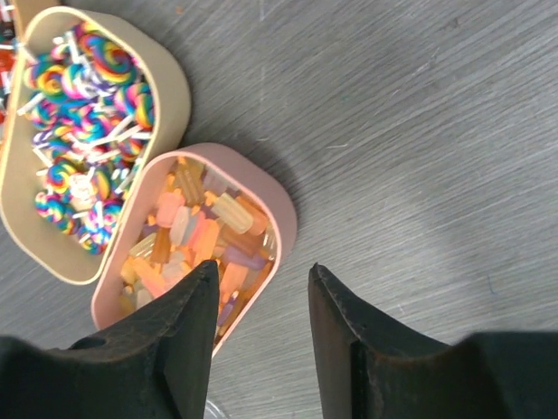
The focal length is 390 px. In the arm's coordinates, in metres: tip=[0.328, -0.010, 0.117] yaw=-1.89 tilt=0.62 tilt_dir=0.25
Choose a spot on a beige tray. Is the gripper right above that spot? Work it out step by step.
Beige tray: at (52, 248)
Going straight down, the gripper lands at: (329, 192)
Offset right in the picture ≈ -0.217 m
Offset up in the picture ≈ -0.062 m
Picture right, in the arm's axes = (cos(yaw), sin(yaw)) = (cos(-1.89), sin(-1.89)) = (-0.314, -0.949)
Picture up, in the arm's axes = (-sin(yaw), cos(yaw)) = (0.949, -0.314)
Move = offset right × picture right + offset up × picture up = -0.217 × (-0.314, -0.949) + (-0.062) × (0.949, -0.314) = (0.009, 0.225) m
New position = tip + move = (0.328, -0.010) + (0.009, 0.225) = (0.337, 0.215) m
Distance to move = √(0.009² + 0.225²) = 0.225 m
Lined up (within 0.02 m)? 0.225 ≥ 0.02, so no
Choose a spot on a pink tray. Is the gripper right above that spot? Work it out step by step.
Pink tray: at (251, 180)
Going straight down, the gripper lands at: (329, 192)
Offset right in the picture ≈ -0.039 m
Offset up in the picture ≈ 0.011 m
Picture right, in the arm's axes = (cos(yaw), sin(yaw)) = (cos(-1.89), sin(-1.89)) = (-0.314, -0.949)
Picture up, in the arm's axes = (-sin(yaw), cos(yaw)) = (0.949, -0.314)
Move = offset right × picture right + offset up × picture up = -0.039 × (-0.314, -0.949) + 0.011 × (0.949, -0.314) = (0.023, 0.034) m
New position = tip + move = (0.328, -0.010) + (0.023, 0.034) = (0.351, 0.024) m
Distance to move = √(0.023² + 0.034²) = 0.041 m
Lined up (within 0.02 m)? 0.041 ≥ 0.02, so no
